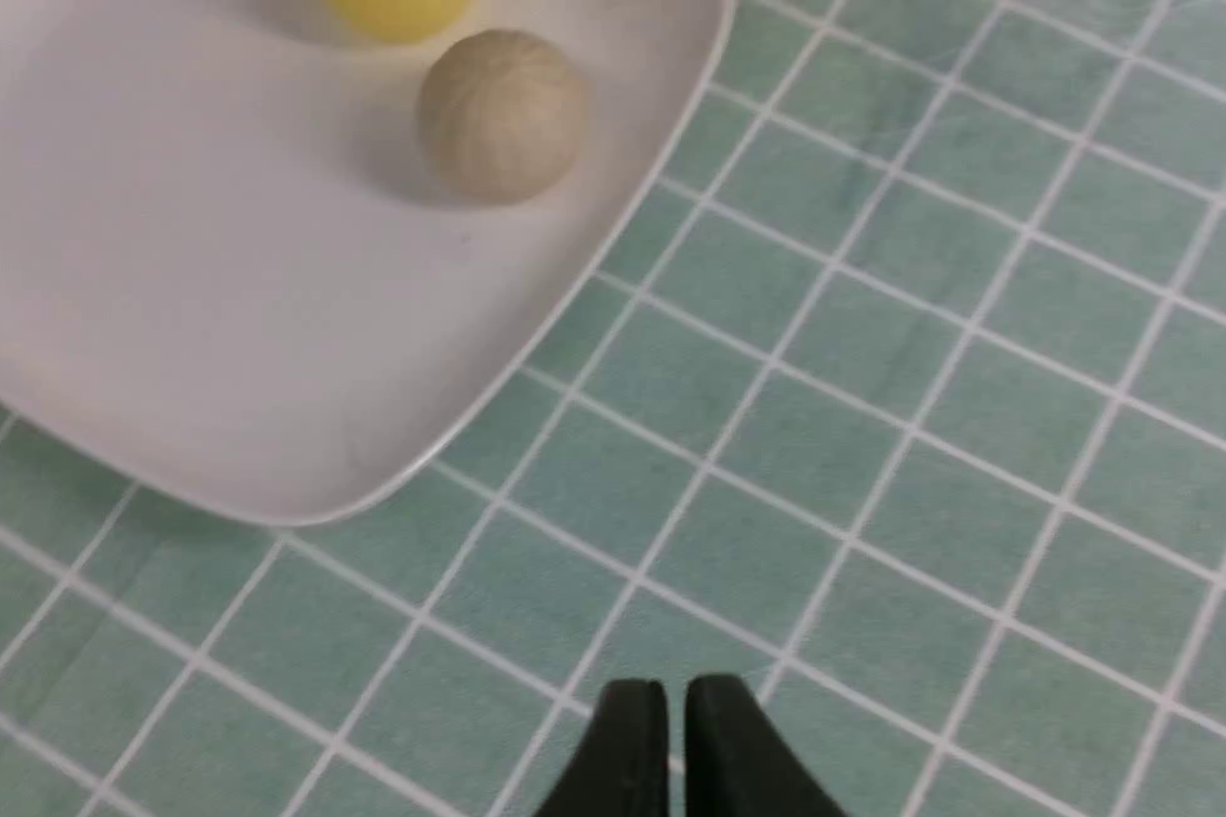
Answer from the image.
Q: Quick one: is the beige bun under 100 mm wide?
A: Yes.
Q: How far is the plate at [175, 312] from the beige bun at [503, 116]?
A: Roughly 120 mm.
